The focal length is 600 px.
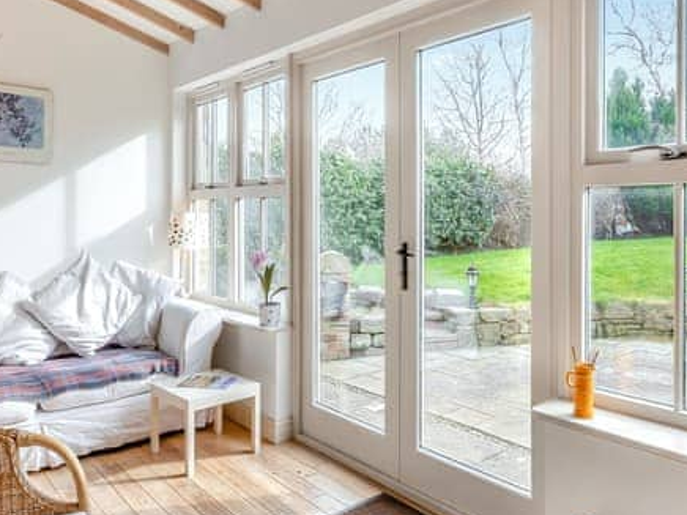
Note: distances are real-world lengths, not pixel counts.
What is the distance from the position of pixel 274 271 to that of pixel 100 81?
2.03m

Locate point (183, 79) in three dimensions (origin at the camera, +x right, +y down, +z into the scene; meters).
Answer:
(-1.21, -1.35, 4.52)

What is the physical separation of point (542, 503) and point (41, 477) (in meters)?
2.42

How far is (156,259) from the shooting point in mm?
4820

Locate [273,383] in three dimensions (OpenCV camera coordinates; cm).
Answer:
(-40, 72, 353)

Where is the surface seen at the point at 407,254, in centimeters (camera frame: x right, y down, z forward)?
(31, -2, 285)

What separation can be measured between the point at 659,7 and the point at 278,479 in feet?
8.61

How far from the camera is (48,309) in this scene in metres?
3.71

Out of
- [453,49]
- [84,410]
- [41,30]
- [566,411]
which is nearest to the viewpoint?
[566,411]

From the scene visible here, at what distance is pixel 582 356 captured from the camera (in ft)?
7.10

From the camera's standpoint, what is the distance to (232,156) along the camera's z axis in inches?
170

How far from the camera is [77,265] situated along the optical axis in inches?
156

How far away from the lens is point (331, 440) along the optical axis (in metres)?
3.34

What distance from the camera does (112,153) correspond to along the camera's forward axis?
14.9ft

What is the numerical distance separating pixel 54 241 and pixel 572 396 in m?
3.64

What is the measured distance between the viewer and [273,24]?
3457 millimetres

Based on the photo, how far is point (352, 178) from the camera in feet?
10.5

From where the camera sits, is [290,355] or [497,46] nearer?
[497,46]

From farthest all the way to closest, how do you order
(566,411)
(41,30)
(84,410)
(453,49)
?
(41,30) > (84,410) > (453,49) > (566,411)

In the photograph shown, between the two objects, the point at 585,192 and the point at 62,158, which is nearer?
the point at 585,192

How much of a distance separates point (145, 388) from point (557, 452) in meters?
2.39

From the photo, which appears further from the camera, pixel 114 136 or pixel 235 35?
pixel 114 136

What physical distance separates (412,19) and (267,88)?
149 centimetres
